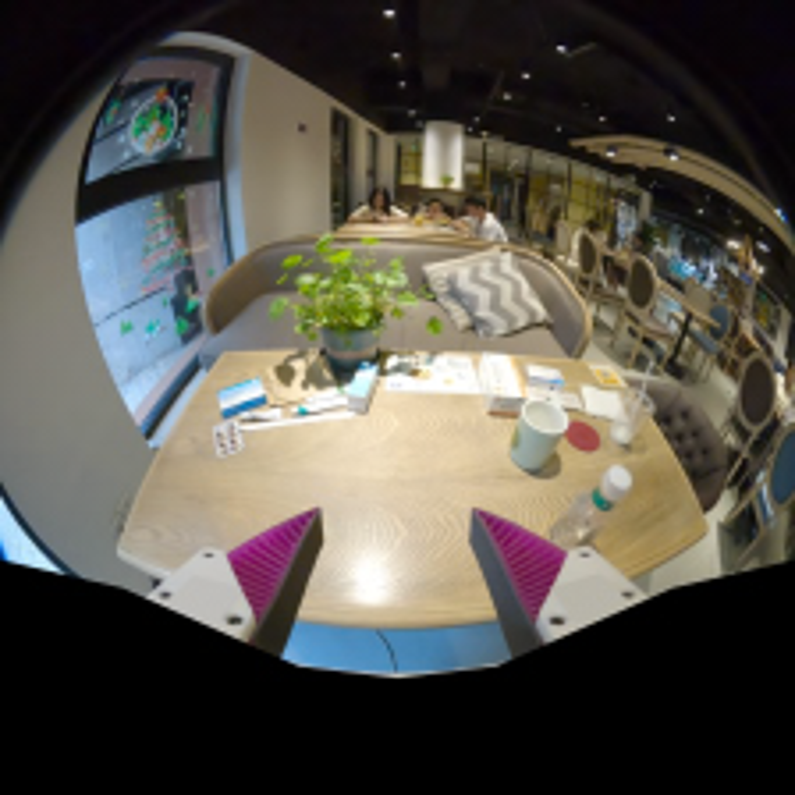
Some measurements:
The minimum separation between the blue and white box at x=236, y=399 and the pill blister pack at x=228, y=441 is 18 mm.
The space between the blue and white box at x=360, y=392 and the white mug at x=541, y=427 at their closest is 273 mm.
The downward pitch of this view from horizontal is 40 degrees.
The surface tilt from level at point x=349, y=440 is 0 degrees.
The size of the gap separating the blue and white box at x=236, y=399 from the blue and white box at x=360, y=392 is 175 mm.
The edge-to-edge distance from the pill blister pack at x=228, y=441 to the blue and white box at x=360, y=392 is 214 mm.
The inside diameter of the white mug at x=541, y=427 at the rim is 78 mm.
